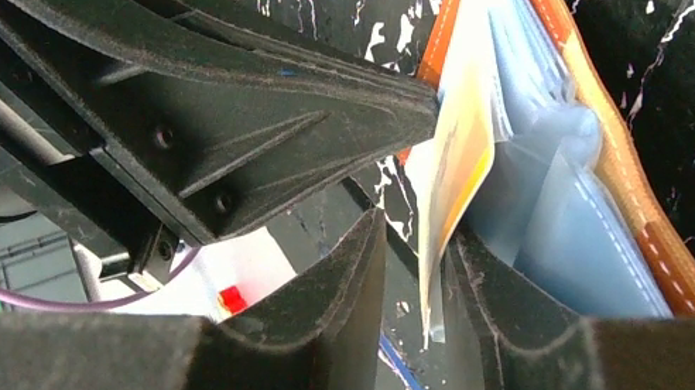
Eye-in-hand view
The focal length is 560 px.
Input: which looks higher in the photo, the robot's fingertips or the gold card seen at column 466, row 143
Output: In the photo, the gold card seen at column 466, row 143 appears higher than the robot's fingertips.
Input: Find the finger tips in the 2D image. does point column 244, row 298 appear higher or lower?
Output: In the 2D image, point column 244, row 298 appears lower than the finger tips.
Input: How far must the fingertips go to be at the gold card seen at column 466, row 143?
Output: 33 millimeters in a straight line.
